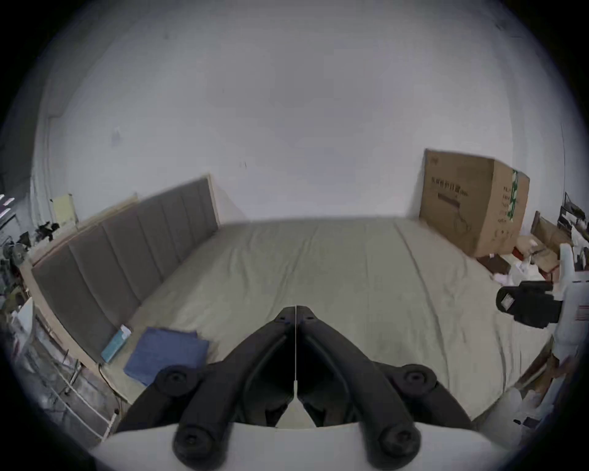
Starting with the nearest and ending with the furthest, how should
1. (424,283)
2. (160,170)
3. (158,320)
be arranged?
(158,320) < (424,283) < (160,170)

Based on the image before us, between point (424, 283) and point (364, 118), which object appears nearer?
point (424, 283)

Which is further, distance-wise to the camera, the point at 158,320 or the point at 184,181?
the point at 184,181

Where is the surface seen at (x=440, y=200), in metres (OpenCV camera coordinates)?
(0.918, -0.229, 0.837)

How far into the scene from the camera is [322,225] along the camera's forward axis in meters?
1.034

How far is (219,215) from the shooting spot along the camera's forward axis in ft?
3.994

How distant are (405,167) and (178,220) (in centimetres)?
140.1

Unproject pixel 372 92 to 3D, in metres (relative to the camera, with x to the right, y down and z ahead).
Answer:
(0.483, -0.893, 0.771)

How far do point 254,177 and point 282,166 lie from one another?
7.84 inches

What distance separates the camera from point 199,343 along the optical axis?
36.9 centimetres

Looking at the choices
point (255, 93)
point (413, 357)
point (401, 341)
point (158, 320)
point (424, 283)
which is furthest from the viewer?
point (255, 93)

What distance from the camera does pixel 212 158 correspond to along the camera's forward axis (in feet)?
3.407

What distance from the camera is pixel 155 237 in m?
0.601

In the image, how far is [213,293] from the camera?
0.559m

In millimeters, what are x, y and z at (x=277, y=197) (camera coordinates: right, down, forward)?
(-115, -255, 1135)

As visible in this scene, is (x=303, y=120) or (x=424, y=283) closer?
(x=424, y=283)

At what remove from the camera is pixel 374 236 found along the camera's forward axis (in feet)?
2.806

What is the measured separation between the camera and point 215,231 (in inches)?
43.43

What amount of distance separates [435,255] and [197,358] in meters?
0.974

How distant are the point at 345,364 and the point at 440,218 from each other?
121.4cm

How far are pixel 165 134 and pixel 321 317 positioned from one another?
1558 millimetres

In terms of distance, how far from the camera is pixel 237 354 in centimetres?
6.0

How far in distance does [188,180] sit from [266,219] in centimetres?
67.1
